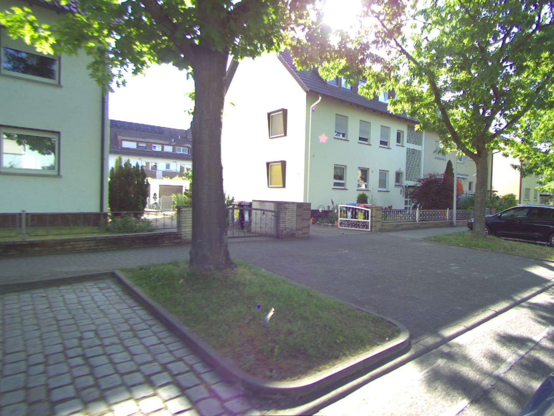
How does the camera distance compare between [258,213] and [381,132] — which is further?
[381,132]

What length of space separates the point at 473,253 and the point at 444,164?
64.2ft

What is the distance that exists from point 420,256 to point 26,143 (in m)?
12.3

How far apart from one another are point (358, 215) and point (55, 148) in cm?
1134

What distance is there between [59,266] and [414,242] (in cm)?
985

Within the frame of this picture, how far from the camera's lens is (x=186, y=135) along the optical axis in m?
59.4

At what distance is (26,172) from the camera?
10896 millimetres

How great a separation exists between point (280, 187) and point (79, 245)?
42.8 ft

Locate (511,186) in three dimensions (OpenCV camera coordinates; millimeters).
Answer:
(26730, -2358, 38428)

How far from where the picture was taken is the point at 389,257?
8560 mm

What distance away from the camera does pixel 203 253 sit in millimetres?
5600

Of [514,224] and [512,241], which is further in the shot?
[514,224]

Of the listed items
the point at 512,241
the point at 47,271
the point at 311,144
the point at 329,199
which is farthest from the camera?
the point at 329,199

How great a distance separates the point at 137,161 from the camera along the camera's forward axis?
13.4 m

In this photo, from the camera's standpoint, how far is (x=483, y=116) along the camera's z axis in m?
10.8

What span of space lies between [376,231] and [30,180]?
1205 centimetres

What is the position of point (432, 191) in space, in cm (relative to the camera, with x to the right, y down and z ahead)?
(904, -93, 1966)

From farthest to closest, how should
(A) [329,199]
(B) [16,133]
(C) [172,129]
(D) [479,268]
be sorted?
(C) [172,129]
(A) [329,199]
(B) [16,133]
(D) [479,268]

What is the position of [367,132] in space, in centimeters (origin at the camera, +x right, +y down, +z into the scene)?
(560, -446, 2110)

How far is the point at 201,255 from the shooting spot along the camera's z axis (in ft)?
18.4

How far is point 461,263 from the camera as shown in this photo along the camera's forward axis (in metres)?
8.01

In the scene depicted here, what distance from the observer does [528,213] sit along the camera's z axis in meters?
13.0

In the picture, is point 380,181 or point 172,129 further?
point 172,129
